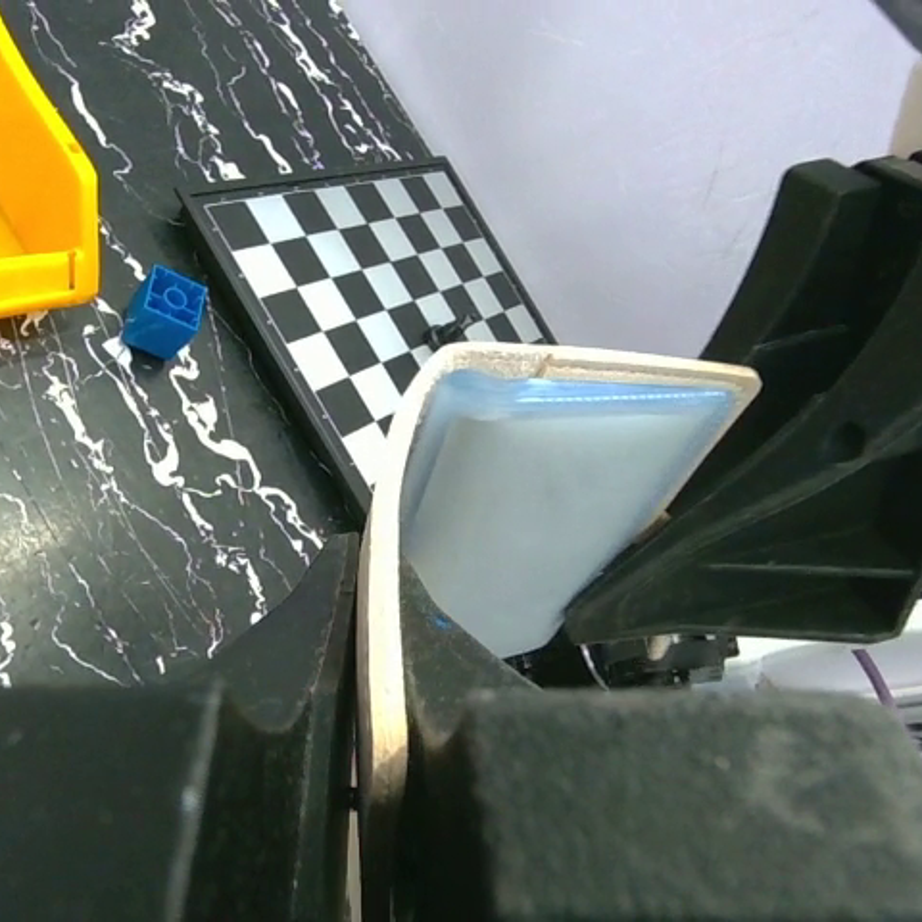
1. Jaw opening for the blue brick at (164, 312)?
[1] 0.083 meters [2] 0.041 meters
[2]
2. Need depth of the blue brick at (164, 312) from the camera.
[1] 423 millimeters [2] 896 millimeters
[1]
